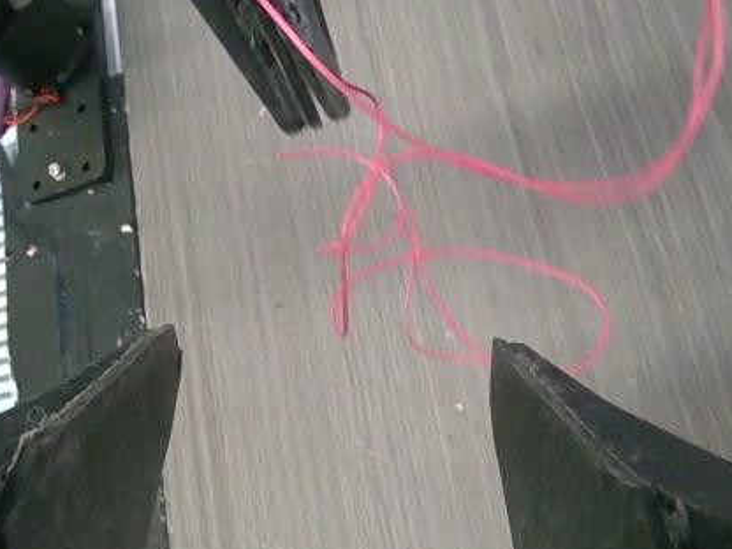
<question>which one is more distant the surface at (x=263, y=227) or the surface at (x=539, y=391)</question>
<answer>the surface at (x=263, y=227)</answer>
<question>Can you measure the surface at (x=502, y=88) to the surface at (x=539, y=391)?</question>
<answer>0.291 meters</answer>
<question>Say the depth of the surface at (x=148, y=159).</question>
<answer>0.458 meters</answer>
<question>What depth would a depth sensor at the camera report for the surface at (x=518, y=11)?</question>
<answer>0.384 meters</answer>
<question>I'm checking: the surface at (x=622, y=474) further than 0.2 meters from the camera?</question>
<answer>nope</answer>
